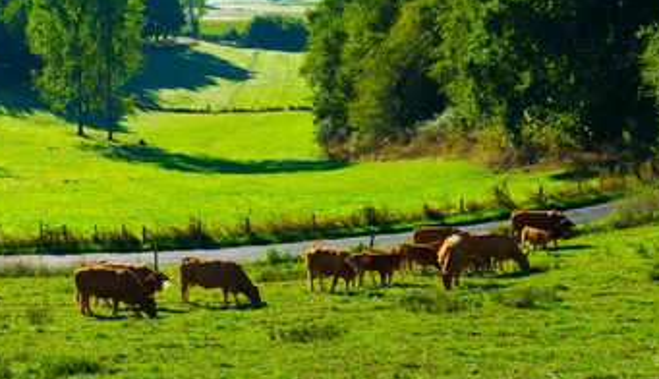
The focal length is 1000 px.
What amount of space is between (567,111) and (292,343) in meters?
44.3

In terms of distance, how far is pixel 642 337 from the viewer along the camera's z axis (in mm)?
25195

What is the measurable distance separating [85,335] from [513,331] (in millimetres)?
11400

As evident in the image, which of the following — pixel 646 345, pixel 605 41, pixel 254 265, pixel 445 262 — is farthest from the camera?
pixel 605 41

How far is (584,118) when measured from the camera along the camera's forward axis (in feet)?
216

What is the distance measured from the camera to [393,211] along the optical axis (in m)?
54.4

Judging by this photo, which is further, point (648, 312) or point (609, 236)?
point (609, 236)

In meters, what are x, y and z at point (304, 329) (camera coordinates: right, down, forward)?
(-0.66, 3.71, 26.45)

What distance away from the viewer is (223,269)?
32.4 metres

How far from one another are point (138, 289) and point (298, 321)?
18.7 feet

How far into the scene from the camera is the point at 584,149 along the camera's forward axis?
69.0 m

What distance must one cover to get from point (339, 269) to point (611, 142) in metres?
37.3

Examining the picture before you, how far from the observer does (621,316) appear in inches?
1099

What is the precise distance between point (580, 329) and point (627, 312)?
2695 millimetres

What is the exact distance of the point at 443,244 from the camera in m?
35.5

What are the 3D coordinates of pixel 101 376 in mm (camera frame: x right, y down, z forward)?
(-5109, 4184, 22033)

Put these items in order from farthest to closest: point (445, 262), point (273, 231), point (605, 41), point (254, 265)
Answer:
point (605, 41) → point (273, 231) → point (254, 265) → point (445, 262)

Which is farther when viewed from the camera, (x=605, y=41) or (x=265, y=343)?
(x=605, y=41)

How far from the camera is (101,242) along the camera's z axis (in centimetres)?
4853

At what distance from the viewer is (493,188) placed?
57.6 meters

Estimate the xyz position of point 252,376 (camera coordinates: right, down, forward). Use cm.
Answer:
(-170, 411, 2192)

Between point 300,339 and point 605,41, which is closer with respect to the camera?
point 300,339

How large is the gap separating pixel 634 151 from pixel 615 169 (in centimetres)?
429
